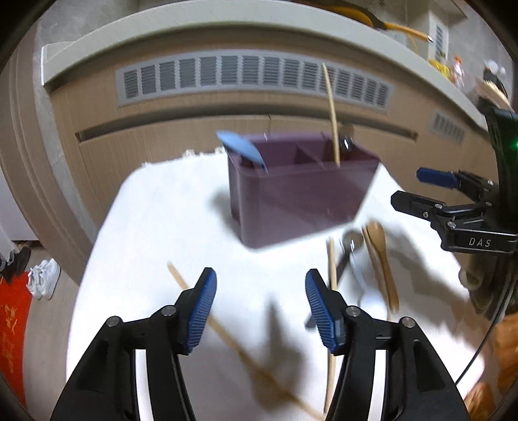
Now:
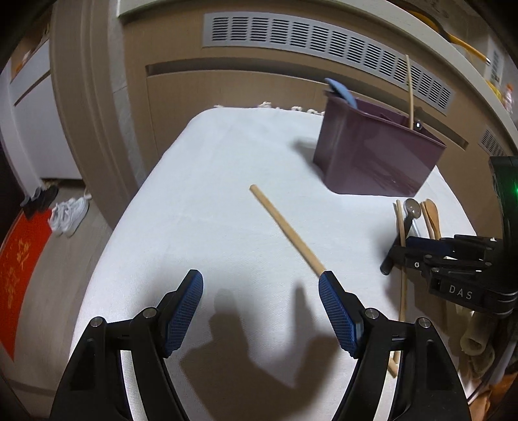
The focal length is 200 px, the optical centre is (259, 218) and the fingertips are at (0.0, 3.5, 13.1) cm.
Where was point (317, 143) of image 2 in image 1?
[230, 198]
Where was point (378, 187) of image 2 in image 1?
[306, 224]
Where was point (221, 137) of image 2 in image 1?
[147, 204]
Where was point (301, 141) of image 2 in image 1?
[221, 193]
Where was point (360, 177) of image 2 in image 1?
[283, 219]
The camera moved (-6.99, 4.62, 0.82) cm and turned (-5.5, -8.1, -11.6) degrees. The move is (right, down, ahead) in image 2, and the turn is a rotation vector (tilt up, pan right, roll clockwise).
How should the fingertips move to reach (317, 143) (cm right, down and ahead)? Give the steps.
In image 1: (230, 198)
Lens distortion: too large to triangulate
Estimated depth ~ 24.4 cm
Right of the camera ~ 7.7 cm
Down from the camera ~ -10.0 cm
From the fingertips = (right, down, depth) - fingertips = (7.7, -10.0, 24.4) - (0.0, 3.5, 13.1) = (7.7, -13.5, 11.3) cm
Between the fingers? no
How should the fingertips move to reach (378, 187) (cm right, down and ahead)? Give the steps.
In image 1: (306, 224)
Lens distortion: too large to triangulate
Estimated depth ~ 22.3 cm
Right of the camera ~ 15.4 cm
Down from the camera ~ -4.1 cm
From the fingertips = (right, down, depth) - fingertips = (15.4, -4.1, 22.3) - (0.0, 3.5, 13.1) = (15.4, -7.6, 9.2) cm
Between the fingers? no
